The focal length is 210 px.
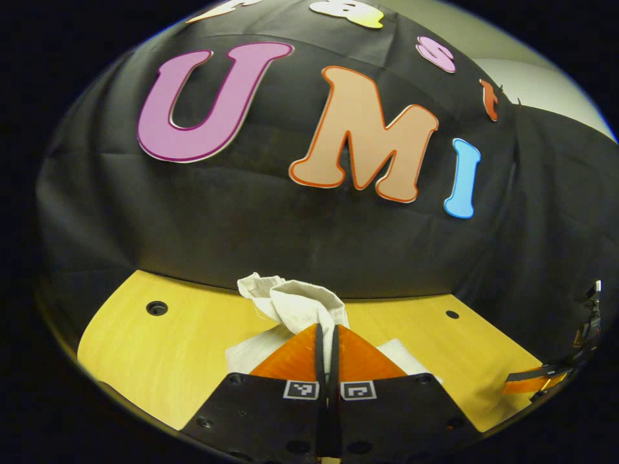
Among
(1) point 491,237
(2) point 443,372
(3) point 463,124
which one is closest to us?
(2) point 443,372

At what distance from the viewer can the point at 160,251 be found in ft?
1.282

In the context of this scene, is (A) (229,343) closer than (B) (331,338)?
No

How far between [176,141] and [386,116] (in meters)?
0.425

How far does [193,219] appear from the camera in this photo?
375 millimetres

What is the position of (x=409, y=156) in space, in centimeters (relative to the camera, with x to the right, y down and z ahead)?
(22.6, -20.2, 40.7)

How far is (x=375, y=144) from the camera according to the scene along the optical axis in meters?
0.378

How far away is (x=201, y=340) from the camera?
304 millimetres

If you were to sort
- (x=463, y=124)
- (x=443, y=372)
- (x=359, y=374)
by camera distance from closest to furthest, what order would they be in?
(x=359, y=374)
(x=443, y=372)
(x=463, y=124)

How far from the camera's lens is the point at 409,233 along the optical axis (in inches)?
19.61

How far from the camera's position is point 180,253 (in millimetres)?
404

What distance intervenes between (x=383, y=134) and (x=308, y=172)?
0.189m

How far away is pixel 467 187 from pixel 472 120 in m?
0.267

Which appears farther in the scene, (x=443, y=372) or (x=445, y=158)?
(x=445, y=158)

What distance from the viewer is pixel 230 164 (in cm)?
34.2

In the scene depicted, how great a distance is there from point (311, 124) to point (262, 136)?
9.2 cm

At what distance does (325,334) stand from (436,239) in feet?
1.806

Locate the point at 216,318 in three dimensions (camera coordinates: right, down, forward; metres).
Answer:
(-0.207, 0.207, 0.380)

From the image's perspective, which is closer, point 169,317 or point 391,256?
point 169,317

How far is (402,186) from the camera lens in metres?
0.436

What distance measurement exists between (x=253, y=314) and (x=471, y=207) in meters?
0.732

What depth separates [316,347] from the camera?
0.102m

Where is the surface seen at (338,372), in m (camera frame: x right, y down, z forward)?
(0.012, 0.076, 0.077)
